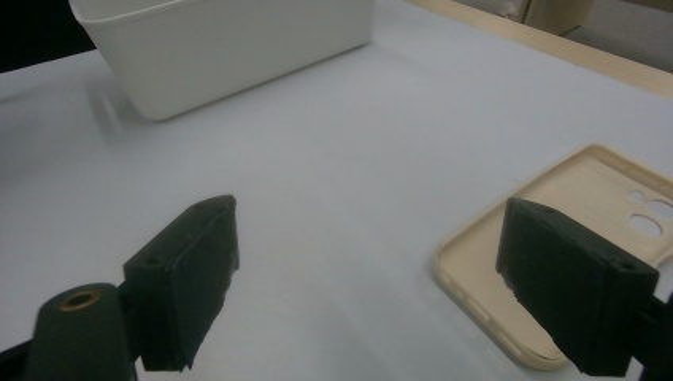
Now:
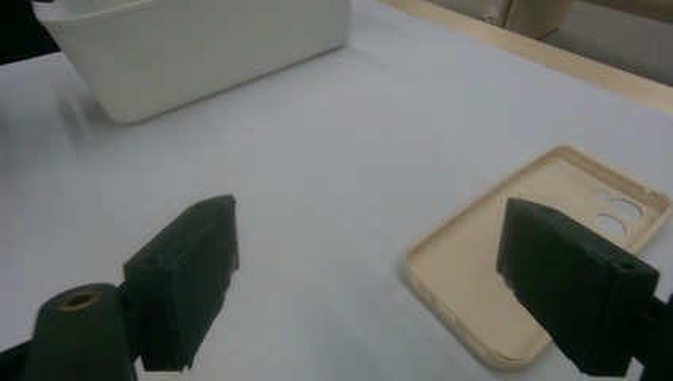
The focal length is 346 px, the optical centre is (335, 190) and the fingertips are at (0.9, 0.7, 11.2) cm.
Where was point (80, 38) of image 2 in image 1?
[113, 37]
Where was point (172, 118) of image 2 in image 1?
[198, 115]
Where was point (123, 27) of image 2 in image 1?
[154, 26]
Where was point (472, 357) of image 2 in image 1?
[506, 356]
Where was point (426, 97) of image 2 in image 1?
[451, 95]
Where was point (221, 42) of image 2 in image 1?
[248, 40]
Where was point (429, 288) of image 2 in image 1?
[461, 285]
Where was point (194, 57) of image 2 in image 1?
[221, 56]
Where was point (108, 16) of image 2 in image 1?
[141, 15]
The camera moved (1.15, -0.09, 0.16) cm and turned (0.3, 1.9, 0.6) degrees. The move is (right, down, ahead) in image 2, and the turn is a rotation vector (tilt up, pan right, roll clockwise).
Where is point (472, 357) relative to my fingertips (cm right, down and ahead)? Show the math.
Same point in image 1: (506, 356)
Lens distortion: small
Without the rotation = (506, 356) rotated by (-0.3, -1.9, -0.6) degrees = (494, 354)
Disparity in x = 494 − 472 = 22 px
Pixels from centre = 494 − 335 = 159 px
Depth = (focal length × move right − pixels from centre × move ahead) ÷ disparity = (346 × 1.15 − 159 × 0.16) ÷ 22 = (397.9 − 25.44) ÷ 22 = 372.46 ÷ 22 = 16.9 cm
Right of the camera = (x − centre x) × depth ÷ focal length = (472 − 335) × 16.9 ÷ 346 = 6.7 cm
Down from the camera = (y − centre y) × depth ÷ focal length = (357 − 190) × 16.9 ÷ 346 = 8.2 cm
From the fingertips = (right, down, depth) − fingertips = (6.7, 8.2, 16.9) − (0.9, 0.7, 11.2) = (5.8, 7.5, 5.7) cm
Is that point where the fingertips would close? no
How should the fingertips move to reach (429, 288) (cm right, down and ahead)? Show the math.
Same point in image 1: (461, 285)
Lens distortion: small
Without the rotation = (461, 285) rotated by (-0.3, -1.9, -0.6) degrees = (449, 285)
Disparity in x = 449 − 429 = 20 px
Pixels from centre = 449 − 335 = 114 px
Depth = (focal length × move right − pixels from centre × move ahead) ÷ disparity = (346 × 1.15 − 114 × 0.16) ÷ 20 = (397.9 − 18.24) ÷ 20 = 379.66 ÷ 20 = 19.0 cm
Right of the camera = (x − centre x) × depth ÷ focal length = (429 − 335) × 19.0 ÷ 346 = 5.2 cm
Down from the camera = (y − centre y) × depth ÷ focal length = (288 − 190) × 19.0 ÷ 346 = 5.4 cm
From the fingertips = (right, down, depth) − fingertips = (5.2, 5.4, 19.0) − (0.9, 0.7, 11.2) = (4.3, 4.7, 7.8) cm
Is that point where the fingertips would close? no
